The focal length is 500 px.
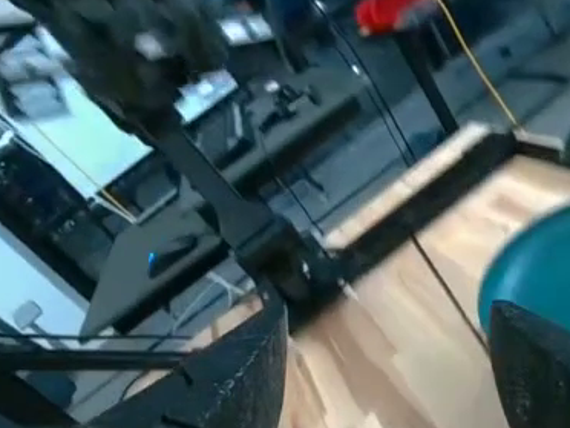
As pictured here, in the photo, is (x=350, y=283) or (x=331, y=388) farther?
(x=350, y=283)

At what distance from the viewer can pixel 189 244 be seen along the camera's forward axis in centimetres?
104.4

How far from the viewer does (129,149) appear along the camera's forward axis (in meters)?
3.288

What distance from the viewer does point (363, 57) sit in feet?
11.035

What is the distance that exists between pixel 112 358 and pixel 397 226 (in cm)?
43.3

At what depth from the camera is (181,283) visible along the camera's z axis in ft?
3.415

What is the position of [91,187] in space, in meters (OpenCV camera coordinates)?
(-1.199, -0.158, 3.290)

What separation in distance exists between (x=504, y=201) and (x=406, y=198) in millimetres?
177

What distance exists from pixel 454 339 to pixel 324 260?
0.276 m

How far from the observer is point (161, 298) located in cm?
104.0

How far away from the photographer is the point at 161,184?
11.153 feet

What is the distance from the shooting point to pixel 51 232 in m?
3.527

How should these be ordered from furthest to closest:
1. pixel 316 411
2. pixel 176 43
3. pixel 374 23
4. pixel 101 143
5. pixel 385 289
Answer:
pixel 101 143 > pixel 374 23 > pixel 385 289 > pixel 316 411 > pixel 176 43

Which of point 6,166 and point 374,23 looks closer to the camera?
point 374,23

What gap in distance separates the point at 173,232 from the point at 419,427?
88.6 centimetres

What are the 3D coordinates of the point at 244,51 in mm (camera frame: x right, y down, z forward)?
(-29, -123, 390)

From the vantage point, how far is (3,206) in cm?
344.2

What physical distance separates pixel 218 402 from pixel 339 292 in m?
0.647

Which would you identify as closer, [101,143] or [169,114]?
[169,114]

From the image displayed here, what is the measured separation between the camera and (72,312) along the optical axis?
3.637 meters

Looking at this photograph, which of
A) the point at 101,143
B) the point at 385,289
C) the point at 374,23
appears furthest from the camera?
the point at 101,143

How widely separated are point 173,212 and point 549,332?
4.432 ft

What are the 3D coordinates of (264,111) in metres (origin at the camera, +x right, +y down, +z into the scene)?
(-0.045, -0.248, 1.237)
